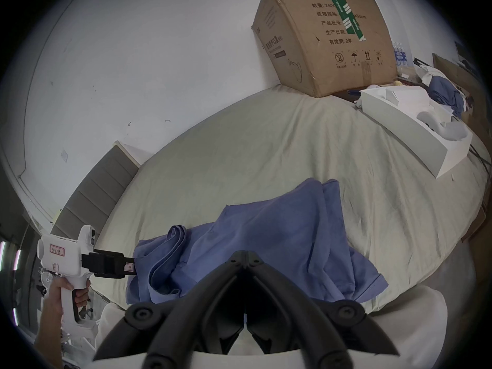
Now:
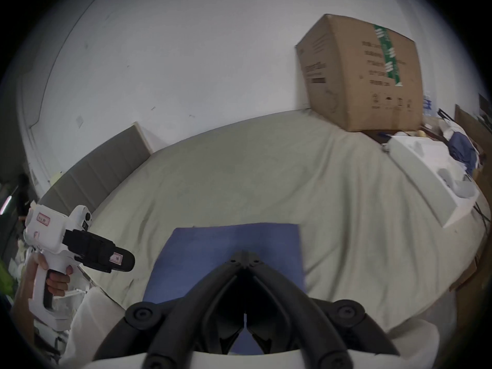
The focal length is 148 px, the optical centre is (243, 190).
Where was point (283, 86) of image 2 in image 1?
[249, 69]
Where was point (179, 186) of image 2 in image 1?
[164, 191]
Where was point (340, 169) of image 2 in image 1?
[308, 136]
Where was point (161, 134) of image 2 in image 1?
[144, 146]
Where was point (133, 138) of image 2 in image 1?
[118, 158]
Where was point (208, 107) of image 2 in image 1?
[181, 108]
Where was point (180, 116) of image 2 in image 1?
[156, 124]
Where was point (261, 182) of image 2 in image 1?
[231, 168]
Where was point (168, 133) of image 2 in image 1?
[150, 142]
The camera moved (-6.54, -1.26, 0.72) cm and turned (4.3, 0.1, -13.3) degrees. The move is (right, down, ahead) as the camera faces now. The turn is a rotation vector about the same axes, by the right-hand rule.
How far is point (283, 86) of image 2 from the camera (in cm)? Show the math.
Same point in image 1: (249, 69)
Lens distortion: too large to triangulate
Estimated depth ≈ 88.0 cm
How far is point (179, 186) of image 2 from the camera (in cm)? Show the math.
Same point in image 1: (164, 191)
Lens distortion: too large to triangulate
Estimated depth ≈ 47.0 cm
